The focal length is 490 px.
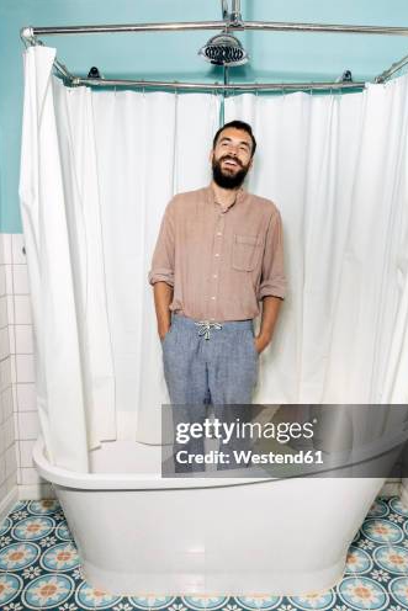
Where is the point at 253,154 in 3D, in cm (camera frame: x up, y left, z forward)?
(59, -19, 194)

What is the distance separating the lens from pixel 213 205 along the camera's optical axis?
1.92m

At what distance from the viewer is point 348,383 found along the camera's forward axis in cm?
208

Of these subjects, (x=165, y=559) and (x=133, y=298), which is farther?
(x=133, y=298)

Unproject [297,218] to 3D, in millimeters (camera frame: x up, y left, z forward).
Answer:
(367, -397, 2069)

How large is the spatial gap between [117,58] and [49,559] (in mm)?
2063

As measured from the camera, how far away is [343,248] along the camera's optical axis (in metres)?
2.06

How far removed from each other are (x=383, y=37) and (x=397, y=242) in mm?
985

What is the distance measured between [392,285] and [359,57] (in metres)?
1.04

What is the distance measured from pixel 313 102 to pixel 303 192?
0.35m

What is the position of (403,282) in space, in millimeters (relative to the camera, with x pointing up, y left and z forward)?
(77, -672, 1630)

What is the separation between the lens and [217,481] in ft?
4.90

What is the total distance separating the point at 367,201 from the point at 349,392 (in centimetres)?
80

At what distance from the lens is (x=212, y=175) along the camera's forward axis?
203cm

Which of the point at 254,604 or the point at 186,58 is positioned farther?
the point at 186,58

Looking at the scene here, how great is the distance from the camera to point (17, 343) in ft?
7.30

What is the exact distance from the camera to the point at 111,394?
2155 millimetres

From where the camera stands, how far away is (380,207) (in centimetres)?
196

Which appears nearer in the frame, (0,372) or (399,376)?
(399,376)

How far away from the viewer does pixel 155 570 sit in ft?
5.51

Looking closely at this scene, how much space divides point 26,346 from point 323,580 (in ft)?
5.08
